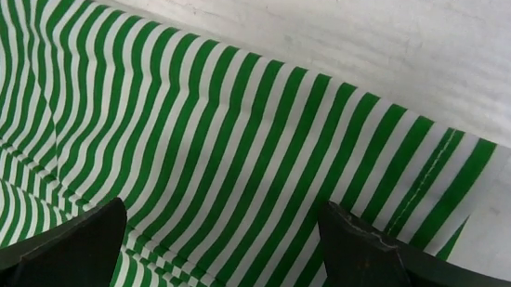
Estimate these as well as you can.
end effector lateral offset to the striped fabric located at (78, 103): left 2.9 in
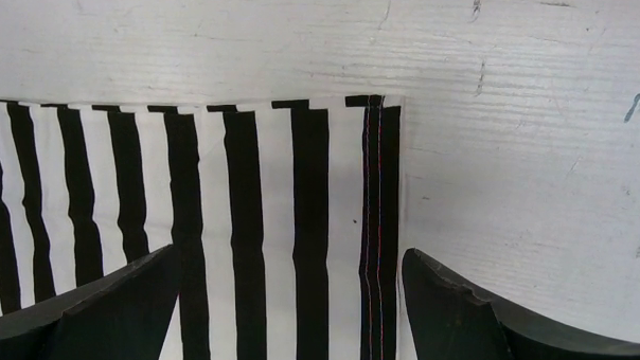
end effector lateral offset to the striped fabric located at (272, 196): left 0.5 in
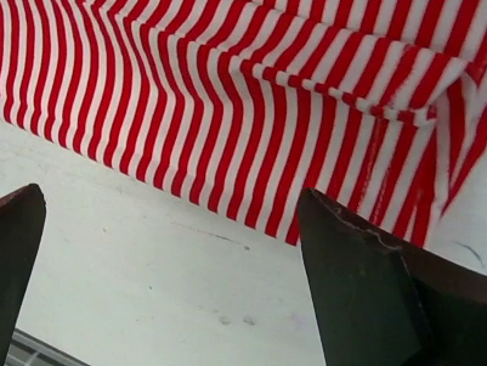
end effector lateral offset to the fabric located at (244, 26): right 1.1 in
